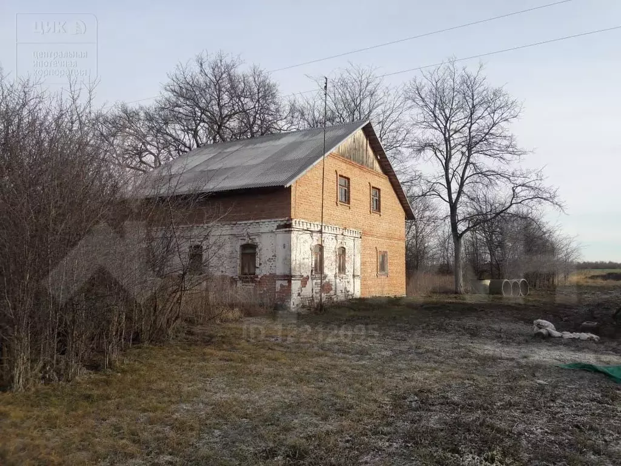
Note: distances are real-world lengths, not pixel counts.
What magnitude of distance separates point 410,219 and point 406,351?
1684cm

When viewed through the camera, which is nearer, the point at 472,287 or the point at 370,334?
the point at 370,334

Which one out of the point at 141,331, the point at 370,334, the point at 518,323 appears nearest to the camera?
the point at 141,331

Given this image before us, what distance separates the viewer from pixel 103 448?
167 inches

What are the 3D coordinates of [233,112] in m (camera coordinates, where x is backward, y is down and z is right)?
(-35.31, -8.79, -5.65)

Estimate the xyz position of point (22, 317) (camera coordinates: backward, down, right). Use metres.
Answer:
(-5.60, 0.98, -3.33)

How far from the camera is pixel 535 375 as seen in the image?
732cm

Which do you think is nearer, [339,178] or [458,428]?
[458,428]

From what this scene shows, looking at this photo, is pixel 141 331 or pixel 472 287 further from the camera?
pixel 472 287

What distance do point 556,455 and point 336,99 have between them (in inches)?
1302

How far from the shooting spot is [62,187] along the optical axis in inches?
231

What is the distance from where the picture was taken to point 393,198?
23.3m

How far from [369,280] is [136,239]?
47.4 feet

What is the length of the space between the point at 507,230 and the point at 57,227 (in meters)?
37.2

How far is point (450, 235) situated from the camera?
49000 millimetres

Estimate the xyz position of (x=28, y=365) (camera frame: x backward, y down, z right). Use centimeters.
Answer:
(-574, 157, -334)

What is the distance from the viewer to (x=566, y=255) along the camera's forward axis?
43938 mm

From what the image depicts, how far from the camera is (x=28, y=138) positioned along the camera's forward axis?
6180mm

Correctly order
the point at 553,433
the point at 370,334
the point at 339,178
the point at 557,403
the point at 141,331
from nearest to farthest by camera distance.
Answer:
the point at 553,433, the point at 557,403, the point at 141,331, the point at 370,334, the point at 339,178

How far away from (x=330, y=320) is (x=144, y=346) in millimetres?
6551

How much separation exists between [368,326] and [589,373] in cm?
602

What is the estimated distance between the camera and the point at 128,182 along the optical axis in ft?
24.2

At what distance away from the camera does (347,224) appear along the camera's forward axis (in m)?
19.3
